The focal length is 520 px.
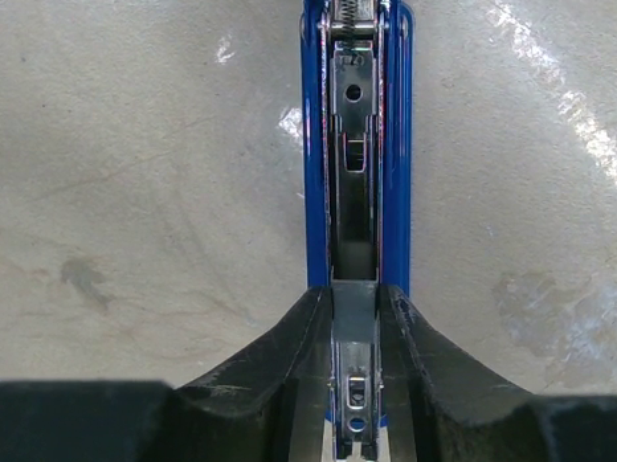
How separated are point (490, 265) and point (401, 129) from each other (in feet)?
0.195

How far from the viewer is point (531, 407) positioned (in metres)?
0.032

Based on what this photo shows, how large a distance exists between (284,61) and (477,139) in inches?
2.51

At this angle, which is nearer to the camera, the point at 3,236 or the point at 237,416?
the point at 237,416

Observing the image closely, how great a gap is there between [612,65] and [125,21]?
0.145m

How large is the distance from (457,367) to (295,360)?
0.089ft

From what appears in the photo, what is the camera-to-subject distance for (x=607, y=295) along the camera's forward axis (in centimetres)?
17.2

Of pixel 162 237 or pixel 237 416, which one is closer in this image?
pixel 237 416

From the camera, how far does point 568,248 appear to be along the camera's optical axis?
0.549 feet

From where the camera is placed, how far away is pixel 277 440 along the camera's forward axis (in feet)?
0.170

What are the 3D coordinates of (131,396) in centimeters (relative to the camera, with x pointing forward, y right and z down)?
(3.5, -1.1, 1.1)

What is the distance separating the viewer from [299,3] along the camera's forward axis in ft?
0.495

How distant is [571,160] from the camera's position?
156 millimetres

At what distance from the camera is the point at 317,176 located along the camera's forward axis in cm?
14.8

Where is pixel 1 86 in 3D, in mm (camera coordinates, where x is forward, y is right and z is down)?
(175, -97, -46)

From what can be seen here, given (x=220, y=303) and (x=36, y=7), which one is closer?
(x=36, y=7)

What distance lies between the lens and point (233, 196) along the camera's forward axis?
0.178 m

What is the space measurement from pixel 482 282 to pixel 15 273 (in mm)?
171

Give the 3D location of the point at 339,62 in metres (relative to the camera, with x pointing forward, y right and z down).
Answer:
(0.129, 0.008, -0.042)

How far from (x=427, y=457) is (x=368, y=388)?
0.376 feet

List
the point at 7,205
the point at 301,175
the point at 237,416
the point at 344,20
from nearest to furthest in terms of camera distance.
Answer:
the point at 237,416 < the point at 344,20 < the point at 301,175 < the point at 7,205

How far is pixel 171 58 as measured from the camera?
0.535 feet

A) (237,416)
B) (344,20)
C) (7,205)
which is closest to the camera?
(237,416)
